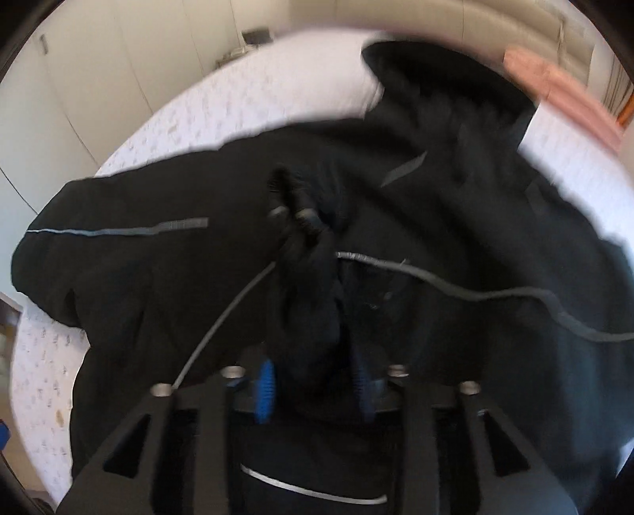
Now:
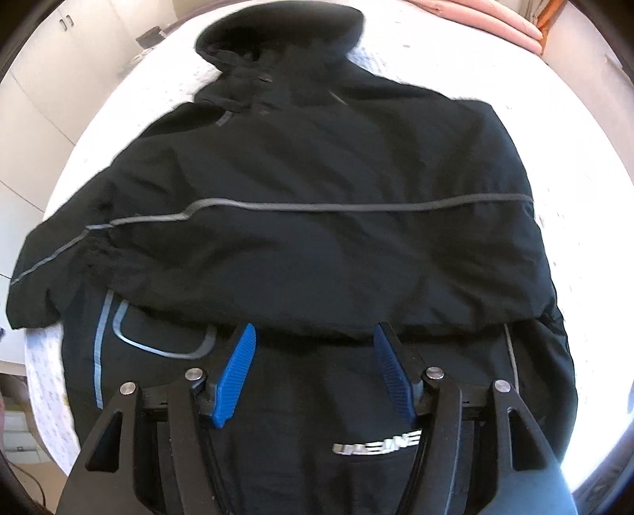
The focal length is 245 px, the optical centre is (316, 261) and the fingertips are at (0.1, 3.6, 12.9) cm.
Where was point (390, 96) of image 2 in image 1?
[576, 214]
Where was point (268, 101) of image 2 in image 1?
[476, 168]
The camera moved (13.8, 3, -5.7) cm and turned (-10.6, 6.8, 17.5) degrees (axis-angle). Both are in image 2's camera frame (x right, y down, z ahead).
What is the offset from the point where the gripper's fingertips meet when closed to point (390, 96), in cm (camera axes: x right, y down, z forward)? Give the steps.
Same point in image 1: (576, 214)
Lens distortion: too large to triangulate
Depth ≈ 21.2 cm
Right of the camera ≈ 8.0 cm
Down from the camera ≈ -17.9 cm
Offset = (right, down, depth) - fingertips = (8.0, -17.9, 21.2) - (0.1, 3.6, 12.9) = (7.9, -21.5, 8.3) cm
Between the fingers? no
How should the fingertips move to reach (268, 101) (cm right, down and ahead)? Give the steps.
Same point in image 1: (476, 168)
Lens distortion: too large to triangulate
Depth ≈ 22.6 cm
Right of the camera ≈ -5.4 cm
Down from the camera ≈ -17.8 cm
Offset = (right, down, depth) - fingertips = (-5.4, -17.8, 22.6) - (0.1, 3.6, 12.9) = (-5.5, -21.4, 9.7) cm
Between the fingers? no
